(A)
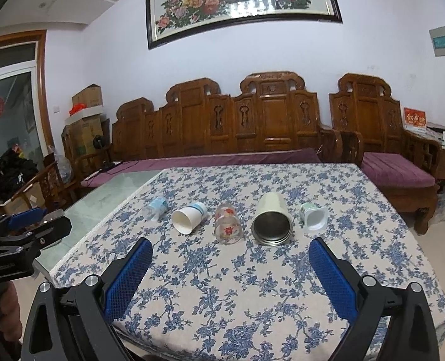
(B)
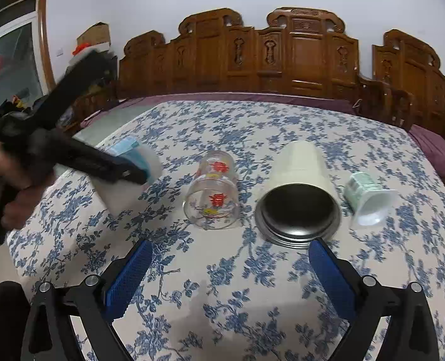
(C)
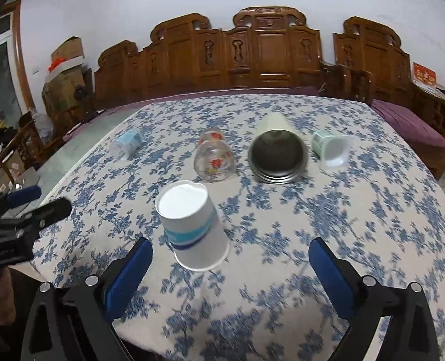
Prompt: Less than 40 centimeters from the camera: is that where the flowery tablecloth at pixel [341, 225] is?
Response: Yes

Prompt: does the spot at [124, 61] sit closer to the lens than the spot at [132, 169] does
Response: No

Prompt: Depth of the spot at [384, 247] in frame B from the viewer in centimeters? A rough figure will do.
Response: 17 centimeters

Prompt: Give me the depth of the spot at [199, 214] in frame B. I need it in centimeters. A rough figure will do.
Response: 26 centimeters

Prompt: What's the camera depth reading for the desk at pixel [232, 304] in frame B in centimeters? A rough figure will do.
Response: 16 centimeters

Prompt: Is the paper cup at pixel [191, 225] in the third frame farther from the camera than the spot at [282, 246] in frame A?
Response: No

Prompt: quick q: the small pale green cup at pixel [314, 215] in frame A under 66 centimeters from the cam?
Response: Yes

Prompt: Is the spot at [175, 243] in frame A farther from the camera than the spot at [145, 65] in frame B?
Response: No

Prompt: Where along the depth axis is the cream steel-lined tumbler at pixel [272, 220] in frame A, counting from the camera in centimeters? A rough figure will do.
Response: 42 centimeters

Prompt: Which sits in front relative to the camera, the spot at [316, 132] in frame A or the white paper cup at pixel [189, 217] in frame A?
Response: The white paper cup at pixel [189, 217] in frame A

